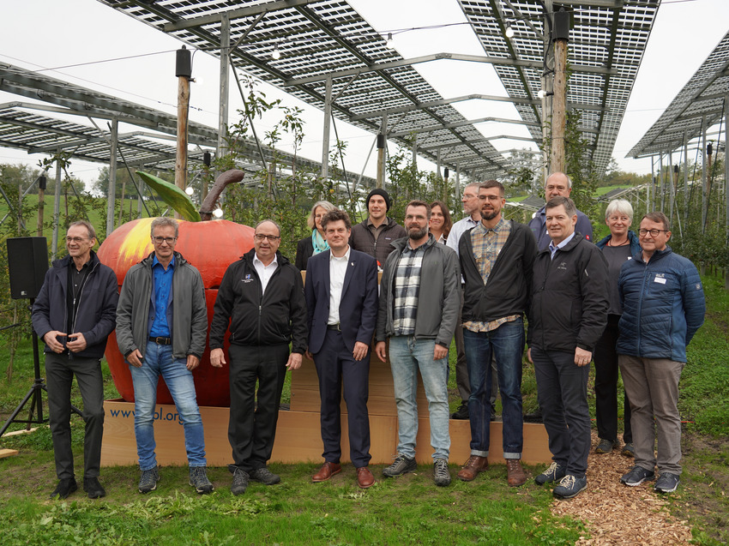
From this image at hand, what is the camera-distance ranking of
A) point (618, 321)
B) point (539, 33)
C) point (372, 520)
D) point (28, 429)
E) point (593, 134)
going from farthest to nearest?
point (593, 134)
point (539, 33)
point (28, 429)
point (618, 321)
point (372, 520)

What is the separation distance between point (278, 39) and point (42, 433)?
330 inches

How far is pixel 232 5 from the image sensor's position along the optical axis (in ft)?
33.1

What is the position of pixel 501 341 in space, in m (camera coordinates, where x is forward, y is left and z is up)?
(4.61, -1.05, -0.53)

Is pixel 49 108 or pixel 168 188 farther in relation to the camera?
pixel 49 108

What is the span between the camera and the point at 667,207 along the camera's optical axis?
27.4m

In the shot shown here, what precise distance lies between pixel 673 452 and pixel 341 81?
1163 cm

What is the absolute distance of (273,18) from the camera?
1074 centimetres

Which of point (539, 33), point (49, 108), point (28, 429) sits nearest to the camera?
point (28, 429)

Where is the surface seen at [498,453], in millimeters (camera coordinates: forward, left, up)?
(5043, -1128, -1513)

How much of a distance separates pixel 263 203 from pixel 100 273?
4.34m

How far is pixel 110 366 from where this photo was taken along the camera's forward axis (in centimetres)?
535

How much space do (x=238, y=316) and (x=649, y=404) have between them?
3.27 metres

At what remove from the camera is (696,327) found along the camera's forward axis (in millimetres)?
4547

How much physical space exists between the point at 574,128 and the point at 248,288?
21.9ft

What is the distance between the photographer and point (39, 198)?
15.1 meters

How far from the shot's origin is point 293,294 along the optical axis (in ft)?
15.8

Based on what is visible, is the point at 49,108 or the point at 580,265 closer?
the point at 580,265

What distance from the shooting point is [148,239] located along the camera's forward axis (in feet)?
17.1

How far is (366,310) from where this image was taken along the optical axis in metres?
4.77

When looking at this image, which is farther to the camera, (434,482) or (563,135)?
(563,135)

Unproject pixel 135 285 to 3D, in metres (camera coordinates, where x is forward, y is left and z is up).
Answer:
(4.62, 1.76, -0.10)

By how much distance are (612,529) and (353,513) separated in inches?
66.6
